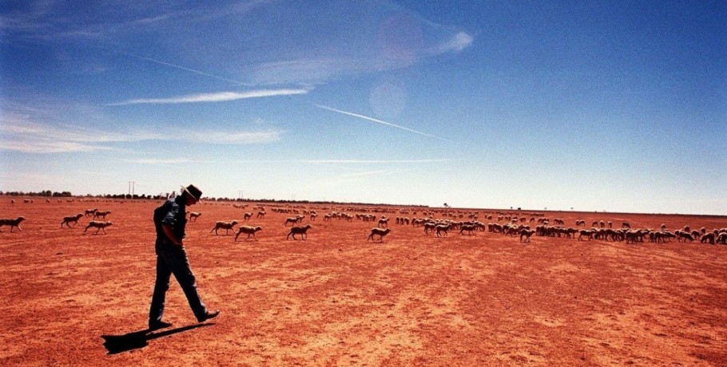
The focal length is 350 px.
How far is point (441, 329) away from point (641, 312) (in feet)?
19.7

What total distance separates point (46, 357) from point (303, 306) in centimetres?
478

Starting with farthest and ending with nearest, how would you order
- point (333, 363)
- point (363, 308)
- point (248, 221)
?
point (248, 221) → point (363, 308) → point (333, 363)

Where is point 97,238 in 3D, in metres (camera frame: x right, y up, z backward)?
(-16.04, -3.30, -21.27)

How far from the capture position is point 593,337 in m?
7.24

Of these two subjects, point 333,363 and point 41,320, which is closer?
point 333,363

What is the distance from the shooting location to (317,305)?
8.87 meters

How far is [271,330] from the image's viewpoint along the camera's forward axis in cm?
700

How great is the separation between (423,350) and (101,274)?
439 inches

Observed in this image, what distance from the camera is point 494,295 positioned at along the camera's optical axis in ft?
34.5

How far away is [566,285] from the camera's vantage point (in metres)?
12.3

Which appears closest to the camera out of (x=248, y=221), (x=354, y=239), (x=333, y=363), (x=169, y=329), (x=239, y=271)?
(x=333, y=363)

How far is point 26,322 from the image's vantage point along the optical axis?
698cm

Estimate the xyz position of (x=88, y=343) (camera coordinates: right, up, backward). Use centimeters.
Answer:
(-473, -275, -605)

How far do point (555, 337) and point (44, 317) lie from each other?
1061 centimetres

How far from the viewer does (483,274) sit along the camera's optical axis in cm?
1391

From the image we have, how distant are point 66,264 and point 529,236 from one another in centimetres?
3101

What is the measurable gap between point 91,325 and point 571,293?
41.4ft

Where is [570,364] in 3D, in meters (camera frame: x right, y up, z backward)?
(3.46, -3.02, -5.88)

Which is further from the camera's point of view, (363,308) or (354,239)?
(354,239)

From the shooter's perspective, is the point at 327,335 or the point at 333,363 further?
the point at 327,335

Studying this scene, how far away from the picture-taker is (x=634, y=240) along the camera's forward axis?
3117 cm

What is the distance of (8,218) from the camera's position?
32562mm
